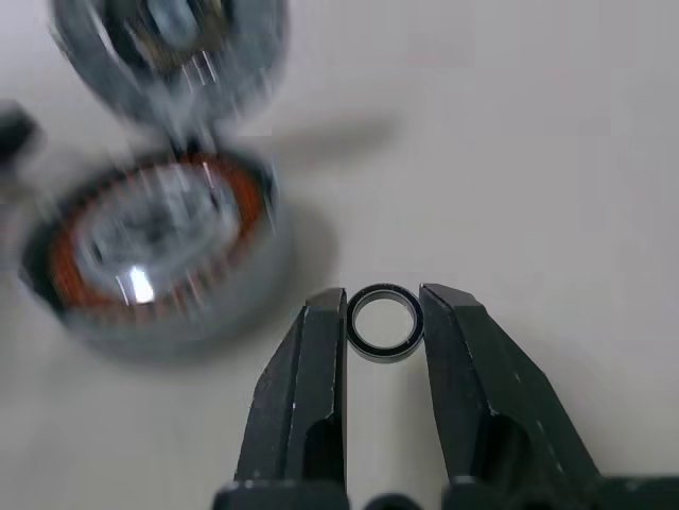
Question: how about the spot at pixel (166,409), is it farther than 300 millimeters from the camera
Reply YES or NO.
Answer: NO

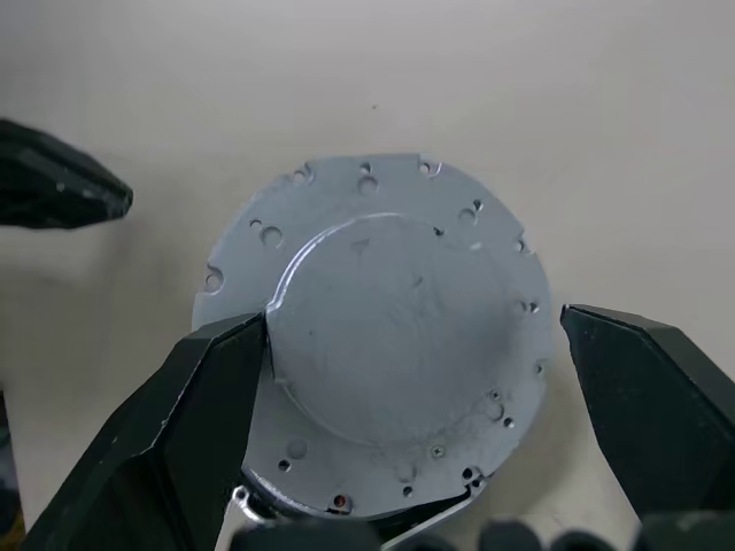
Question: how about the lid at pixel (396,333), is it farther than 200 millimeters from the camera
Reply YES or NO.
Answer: NO

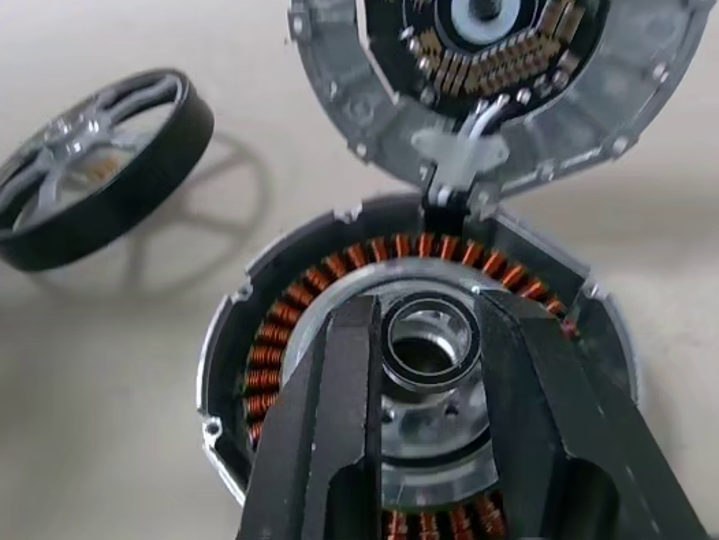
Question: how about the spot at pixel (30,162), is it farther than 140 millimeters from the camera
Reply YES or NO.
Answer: YES

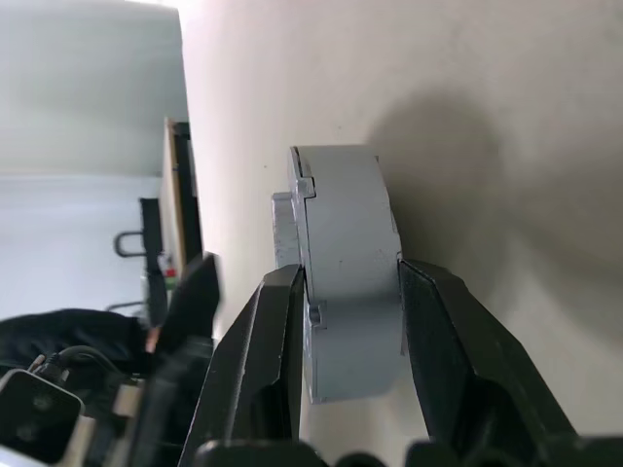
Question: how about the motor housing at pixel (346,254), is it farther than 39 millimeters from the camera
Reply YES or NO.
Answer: YES

